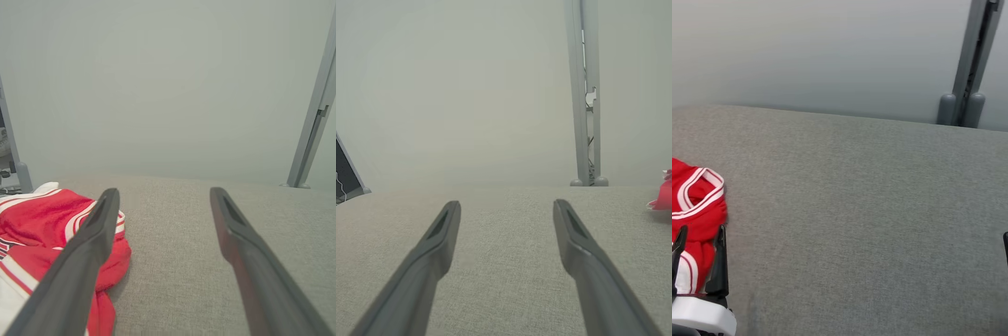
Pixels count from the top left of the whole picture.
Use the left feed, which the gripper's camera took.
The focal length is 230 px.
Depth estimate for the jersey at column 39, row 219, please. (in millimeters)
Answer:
around 274 millimeters
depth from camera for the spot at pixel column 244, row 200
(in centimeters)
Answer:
around 39.7 centimeters
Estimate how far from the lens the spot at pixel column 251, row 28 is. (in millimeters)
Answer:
around 610 millimeters
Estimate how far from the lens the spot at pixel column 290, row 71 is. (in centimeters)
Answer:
around 64.1 centimeters
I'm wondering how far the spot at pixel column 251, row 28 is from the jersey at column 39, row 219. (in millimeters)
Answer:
around 665 millimeters
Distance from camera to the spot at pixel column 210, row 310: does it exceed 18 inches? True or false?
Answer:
false
